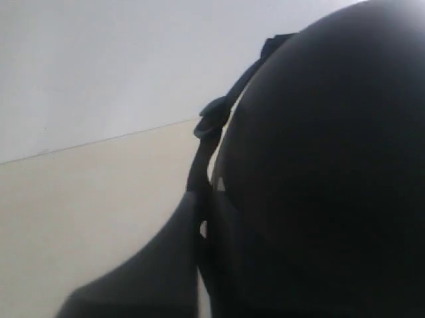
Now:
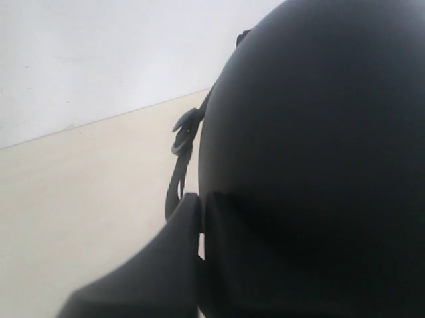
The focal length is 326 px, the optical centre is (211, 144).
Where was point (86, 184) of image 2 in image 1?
[65, 206]
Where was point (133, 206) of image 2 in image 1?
[108, 230]
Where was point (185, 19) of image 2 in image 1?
[171, 61]
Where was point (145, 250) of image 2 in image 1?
on the gripper
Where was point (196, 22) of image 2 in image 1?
[180, 65]
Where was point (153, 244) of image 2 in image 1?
on the gripper
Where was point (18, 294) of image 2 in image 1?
out of view
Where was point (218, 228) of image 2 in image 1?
on the gripper
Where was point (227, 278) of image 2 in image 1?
on the gripper
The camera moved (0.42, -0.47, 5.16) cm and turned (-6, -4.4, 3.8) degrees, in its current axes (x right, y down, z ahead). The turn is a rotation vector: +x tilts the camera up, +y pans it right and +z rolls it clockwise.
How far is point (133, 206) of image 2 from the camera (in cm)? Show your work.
Same point in image 1: (108, 230)
Lens distortion: small
With the camera's turn undone = (108, 230) rotated by (6, 4.4, -3.8) degrees = (141, 199)
Shift in x = 141 - 133 = 8 px, too small to triangulate
Depth by eye ~ 54.0 cm
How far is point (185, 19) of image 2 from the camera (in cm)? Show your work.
Same point in image 1: (171, 61)
Lens distortion: small
With the camera's turn undone = (171, 61) rotated by (6, 4.4, -3.8) degrees = (189, 26)
Shift in y = 26 - 19 = 7 px, too small to triangulate
Depth by eye ~ 61.3 cm
